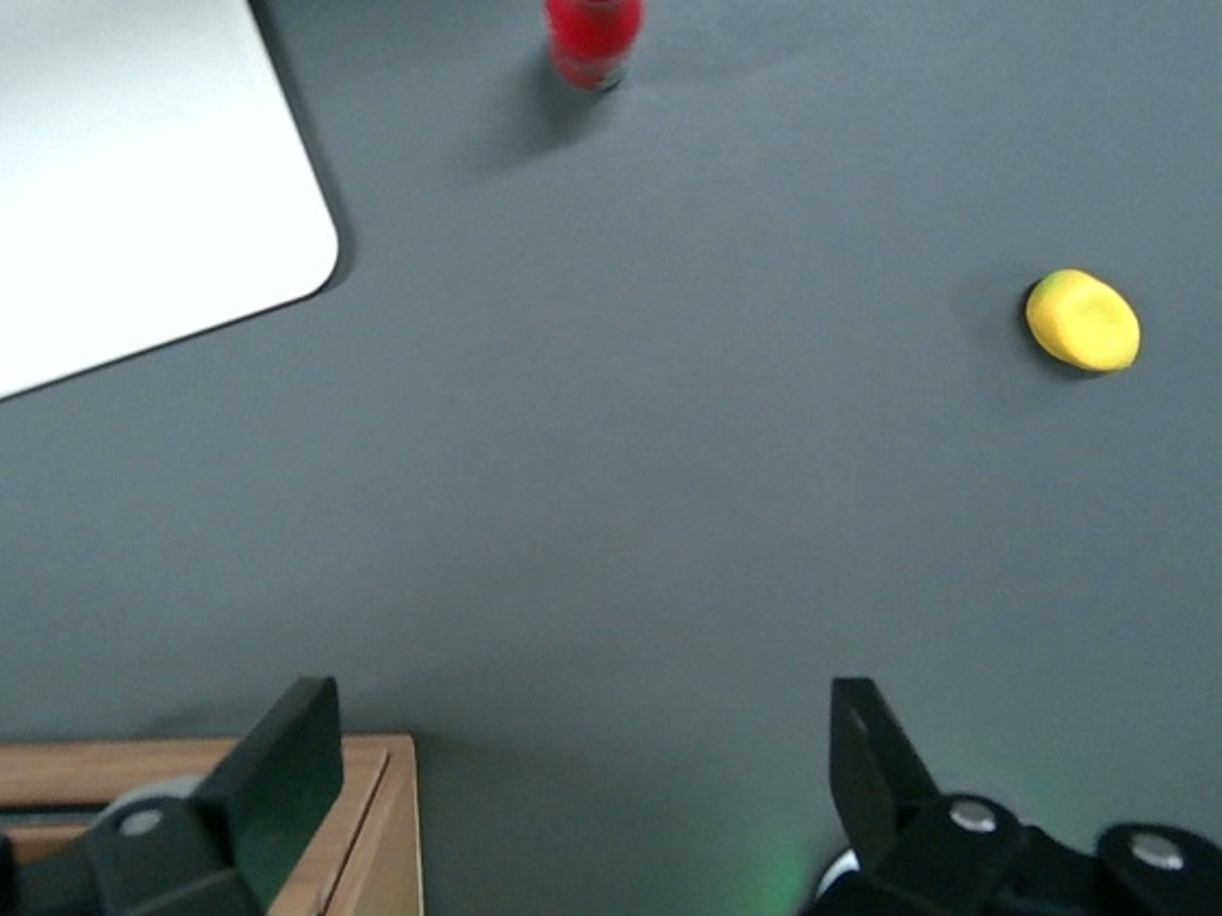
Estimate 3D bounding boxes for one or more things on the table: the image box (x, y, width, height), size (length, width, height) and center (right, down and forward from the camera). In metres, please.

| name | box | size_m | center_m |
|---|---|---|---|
| yellow lemon | [1024, 269, 116, 102] | [0.079, 0.055, 0.041] | [0.327, -0.094, 0.576] |

